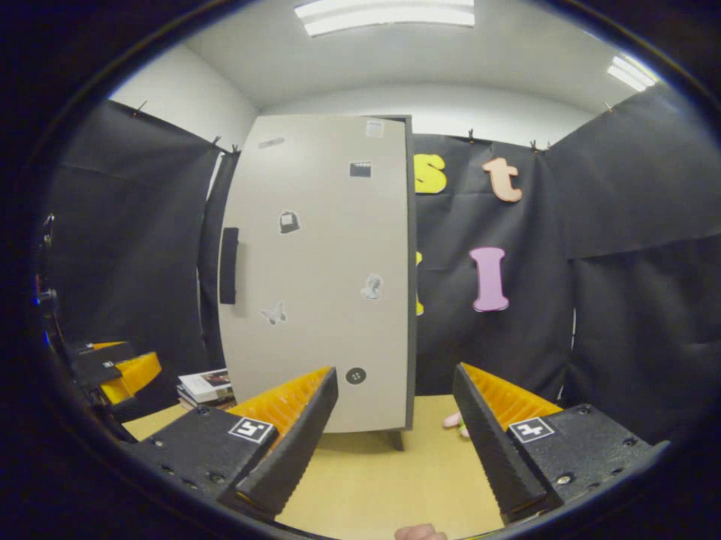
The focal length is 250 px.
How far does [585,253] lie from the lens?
52.7 cm

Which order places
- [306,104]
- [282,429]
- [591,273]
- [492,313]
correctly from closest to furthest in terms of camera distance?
[282,429], [591,273], [492,313], [306,104]

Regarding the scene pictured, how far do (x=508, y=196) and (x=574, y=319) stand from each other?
627 millimetres

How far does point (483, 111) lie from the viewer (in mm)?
918

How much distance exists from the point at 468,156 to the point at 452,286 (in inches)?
27.02

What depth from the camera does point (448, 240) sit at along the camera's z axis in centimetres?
90.3

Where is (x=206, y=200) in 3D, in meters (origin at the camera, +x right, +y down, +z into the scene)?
(-0.826, -0.411, 1.033)

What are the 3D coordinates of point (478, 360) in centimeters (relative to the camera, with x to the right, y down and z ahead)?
(45.8, 41.1, 81.3)

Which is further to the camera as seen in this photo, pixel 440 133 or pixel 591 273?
pixel 440 133

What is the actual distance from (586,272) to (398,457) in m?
0.807

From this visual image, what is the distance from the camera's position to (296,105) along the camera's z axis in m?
1.375

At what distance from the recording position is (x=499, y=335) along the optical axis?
2.612 feet

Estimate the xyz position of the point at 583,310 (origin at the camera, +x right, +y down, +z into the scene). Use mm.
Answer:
(731, 153, 533)

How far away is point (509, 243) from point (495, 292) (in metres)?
0.234

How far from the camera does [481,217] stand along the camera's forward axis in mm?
864

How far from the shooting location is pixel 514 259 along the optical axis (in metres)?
0.809

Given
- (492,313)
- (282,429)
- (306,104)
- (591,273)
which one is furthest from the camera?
(306,104)

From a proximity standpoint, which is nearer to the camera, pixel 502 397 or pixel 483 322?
pixel 502 397

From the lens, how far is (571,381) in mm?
520

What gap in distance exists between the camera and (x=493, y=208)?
0.852 meters

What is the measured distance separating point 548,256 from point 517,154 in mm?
571

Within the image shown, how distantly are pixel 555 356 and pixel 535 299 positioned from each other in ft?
0.932

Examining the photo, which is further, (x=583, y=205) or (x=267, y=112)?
(x=267, y=112)
